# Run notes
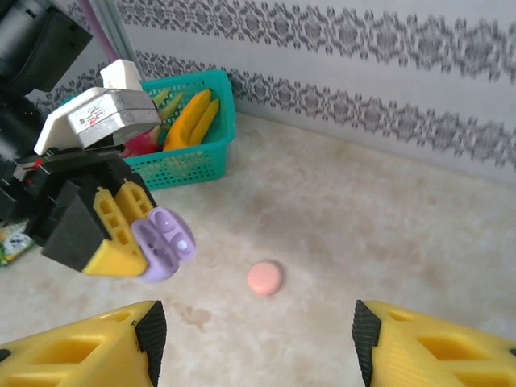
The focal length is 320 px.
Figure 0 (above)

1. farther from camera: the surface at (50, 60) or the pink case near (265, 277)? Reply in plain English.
Between the surface at (50, 60) and the pink case near (265, 277), the one lying at greater depth is the pink case near (265, 277).
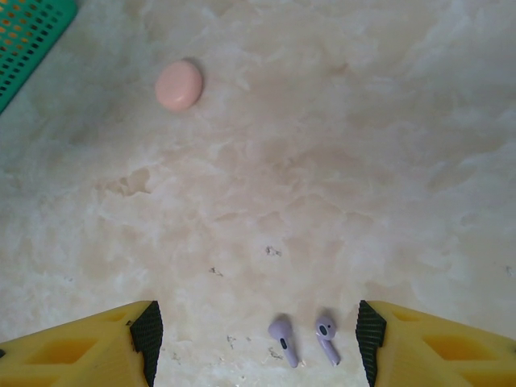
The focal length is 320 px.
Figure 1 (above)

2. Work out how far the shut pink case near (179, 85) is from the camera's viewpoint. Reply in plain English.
The shut pink case near (179, 85) has a depth from the camera of 11.4 inches.
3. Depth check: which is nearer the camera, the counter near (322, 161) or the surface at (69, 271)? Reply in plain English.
Checking the counter near (322, 161) against the surface at (69, 271), the one with less depth is the counter near (322, 161).
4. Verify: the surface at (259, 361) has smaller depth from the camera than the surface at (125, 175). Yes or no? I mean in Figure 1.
yes
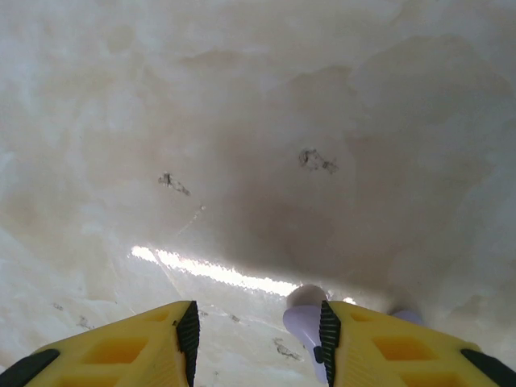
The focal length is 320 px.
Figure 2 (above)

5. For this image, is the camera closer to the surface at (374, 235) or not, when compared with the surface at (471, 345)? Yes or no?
no
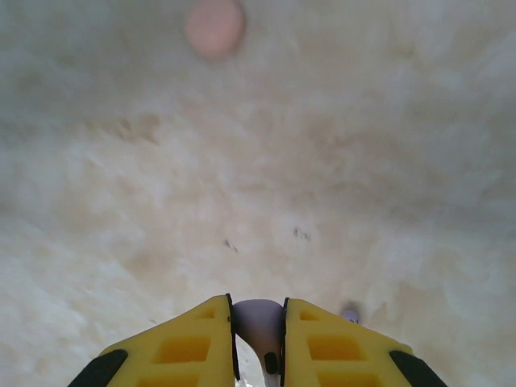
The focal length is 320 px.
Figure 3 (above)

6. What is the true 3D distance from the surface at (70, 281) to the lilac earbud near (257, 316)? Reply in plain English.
The distance from the surface at (70, 281) to the lilac earbud near (257, 316) is 9.7 inches.
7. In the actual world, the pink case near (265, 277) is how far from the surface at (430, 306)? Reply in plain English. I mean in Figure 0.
A string stretched from the pink case near (265, 277) to the surface at (430, 306) would measure 8.4 inches.
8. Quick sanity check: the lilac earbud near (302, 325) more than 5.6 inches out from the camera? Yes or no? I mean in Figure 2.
no
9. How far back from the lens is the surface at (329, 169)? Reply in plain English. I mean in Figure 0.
The range from the camera to the surface at (329, 169) is 23.0 inches.
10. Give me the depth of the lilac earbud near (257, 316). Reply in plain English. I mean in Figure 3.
The lilac earbud near (257, 316) sits 3.3 inches from the camera.
